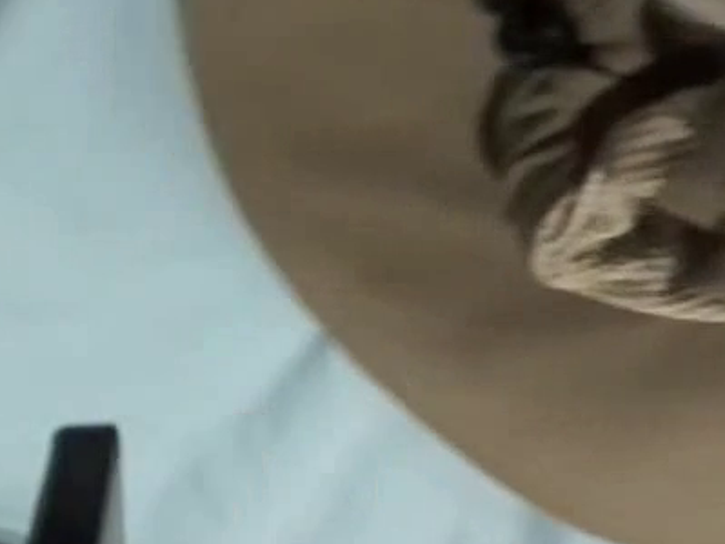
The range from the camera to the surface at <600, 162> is 30.1 centimetres.
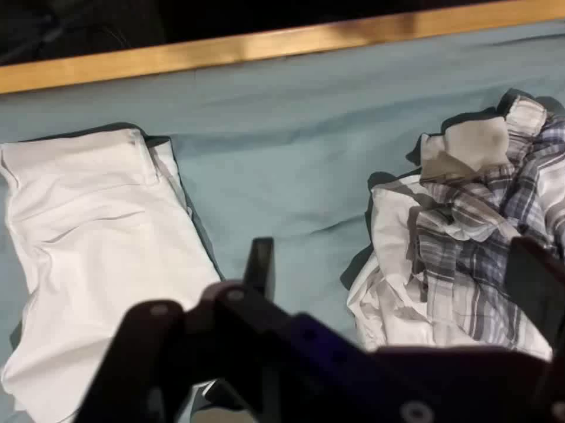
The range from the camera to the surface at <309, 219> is 54.5 centimetres.
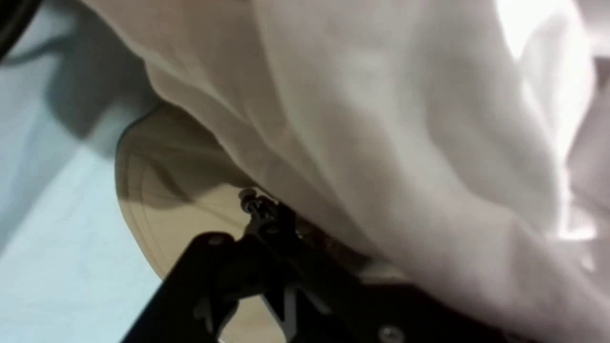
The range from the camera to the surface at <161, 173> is 20.0 centimetres.
